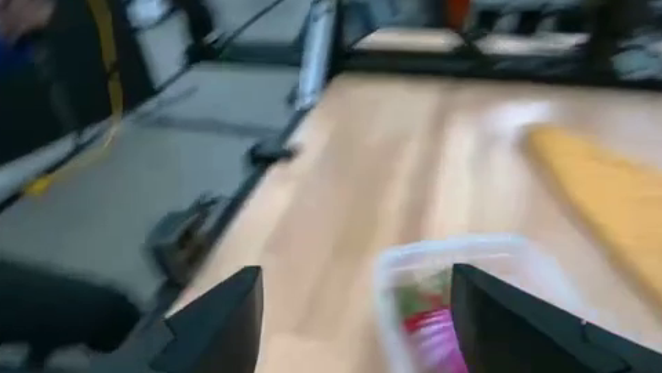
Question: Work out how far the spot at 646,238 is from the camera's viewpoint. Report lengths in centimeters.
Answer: 38.6 cm

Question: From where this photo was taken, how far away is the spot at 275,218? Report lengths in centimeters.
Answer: 43.8 cm

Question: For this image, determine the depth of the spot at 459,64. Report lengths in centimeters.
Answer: 65.5 cm

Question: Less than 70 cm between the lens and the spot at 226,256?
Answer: yes

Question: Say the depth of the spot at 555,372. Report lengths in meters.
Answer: 0.067 m

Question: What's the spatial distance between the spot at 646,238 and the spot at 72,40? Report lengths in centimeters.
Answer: 238.0 cm

